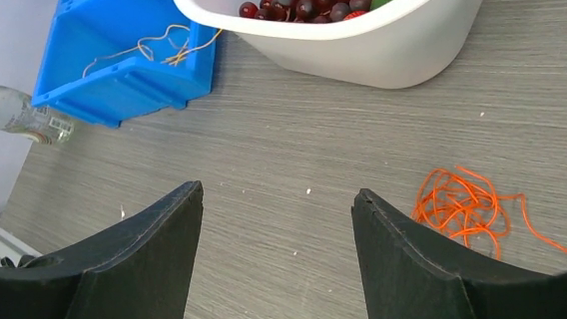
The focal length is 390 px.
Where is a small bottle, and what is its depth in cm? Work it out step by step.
Location: (3, 108)
Endpoints: (9, 132), (22, 92)
Size in pixels = sqrt((22 - 9)^2 + (132 - 92)^2) = 42 px
Physical size: about 6.3 cm
Depth = focal length * physical size / size in pixels = 390 * 6.3 / 42 = 58.5 cm
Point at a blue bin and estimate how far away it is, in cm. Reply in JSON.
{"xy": [116, 3], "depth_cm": 53.0}
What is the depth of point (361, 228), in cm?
13.3
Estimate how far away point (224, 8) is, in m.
0.40
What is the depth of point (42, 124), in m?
0.60
